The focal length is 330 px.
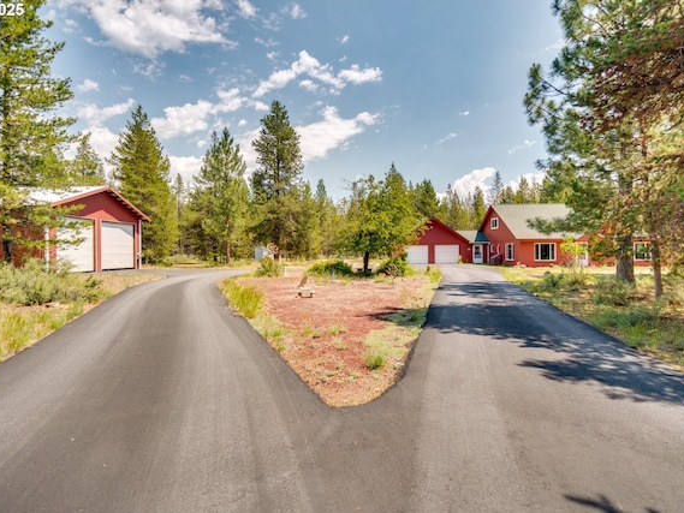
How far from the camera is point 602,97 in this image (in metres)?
8.18

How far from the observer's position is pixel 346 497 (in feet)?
9.09

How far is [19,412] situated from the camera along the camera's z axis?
4.31 metres

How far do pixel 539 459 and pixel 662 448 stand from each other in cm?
136

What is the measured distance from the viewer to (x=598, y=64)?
25.0 ft

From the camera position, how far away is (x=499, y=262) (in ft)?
114

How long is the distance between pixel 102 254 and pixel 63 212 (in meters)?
10.4

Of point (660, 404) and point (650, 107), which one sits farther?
point (650, 107)

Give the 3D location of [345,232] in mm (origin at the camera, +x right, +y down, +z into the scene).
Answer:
(272, -1575, 21848)

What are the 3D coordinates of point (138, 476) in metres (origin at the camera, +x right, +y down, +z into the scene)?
(-1.85, 2.01, 3.11)

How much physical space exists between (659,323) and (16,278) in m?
19.0

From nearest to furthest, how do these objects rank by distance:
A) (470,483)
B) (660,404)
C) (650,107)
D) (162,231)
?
(470,483) → (660,404) → (650,107) → (162,231)

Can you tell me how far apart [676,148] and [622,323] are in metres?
5.20

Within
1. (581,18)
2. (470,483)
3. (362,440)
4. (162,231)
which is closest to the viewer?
(470,483)

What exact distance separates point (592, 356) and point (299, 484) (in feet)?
20.2

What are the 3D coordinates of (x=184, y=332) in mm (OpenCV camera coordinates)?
(-3769, 1820, 8156)

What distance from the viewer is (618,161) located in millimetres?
10096

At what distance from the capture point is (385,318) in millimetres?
9796

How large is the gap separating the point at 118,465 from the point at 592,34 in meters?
14.5

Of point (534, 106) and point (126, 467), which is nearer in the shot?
point (126, 467)

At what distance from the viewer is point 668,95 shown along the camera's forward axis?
812cm

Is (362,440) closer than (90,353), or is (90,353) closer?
(362,440)

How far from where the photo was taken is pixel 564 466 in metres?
3.07
